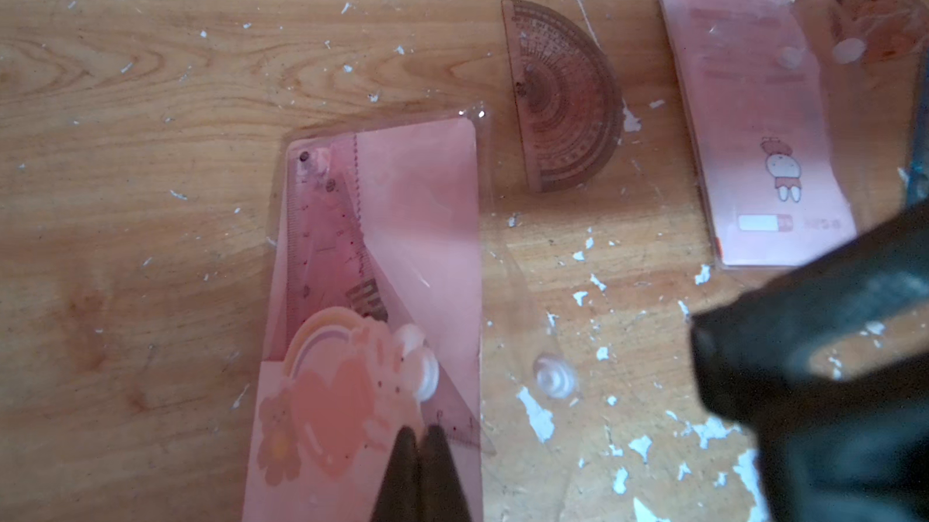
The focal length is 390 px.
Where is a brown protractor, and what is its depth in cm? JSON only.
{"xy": [561, 98], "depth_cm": 19.5}
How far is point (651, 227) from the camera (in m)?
0.18
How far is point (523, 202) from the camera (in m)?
0.18
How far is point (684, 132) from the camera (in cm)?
20.3
